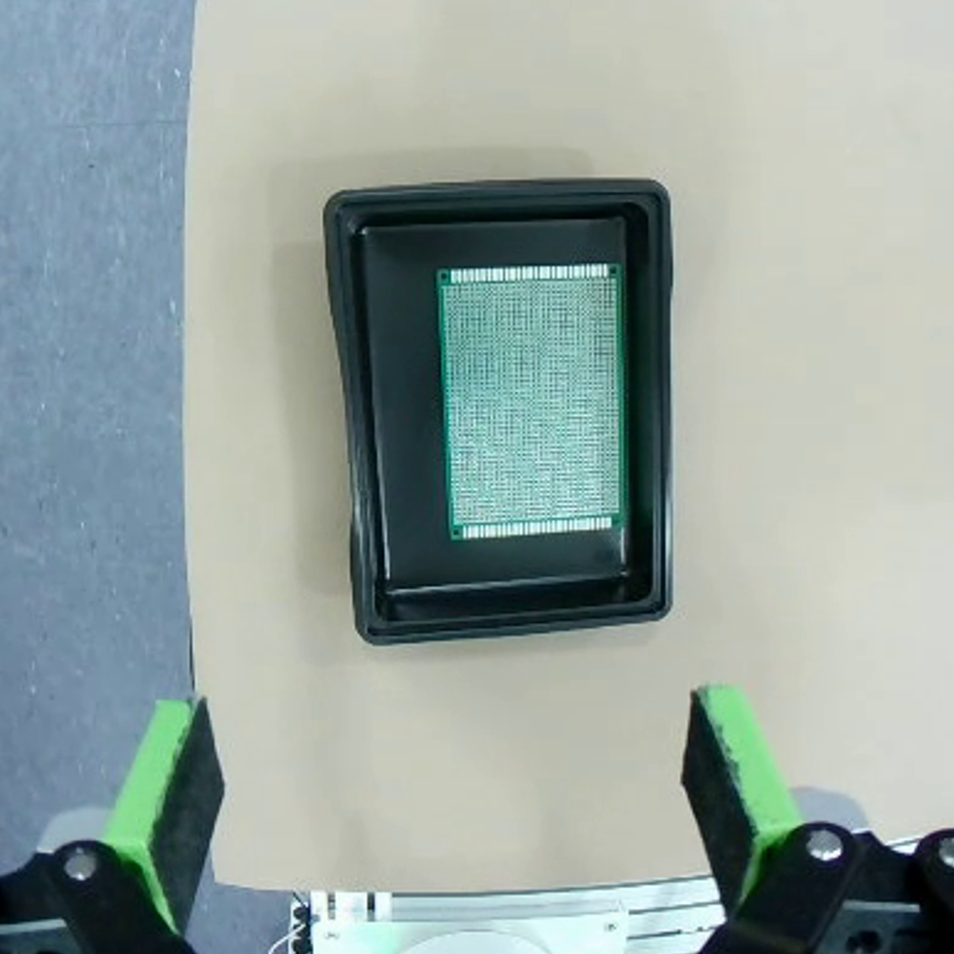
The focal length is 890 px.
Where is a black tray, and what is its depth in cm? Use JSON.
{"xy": [427, 583], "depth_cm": 40.0}
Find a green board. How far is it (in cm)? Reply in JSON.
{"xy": [531, 336], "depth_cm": 38.1}
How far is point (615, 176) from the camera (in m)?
0.37
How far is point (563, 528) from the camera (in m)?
0.40
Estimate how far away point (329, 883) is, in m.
0.43
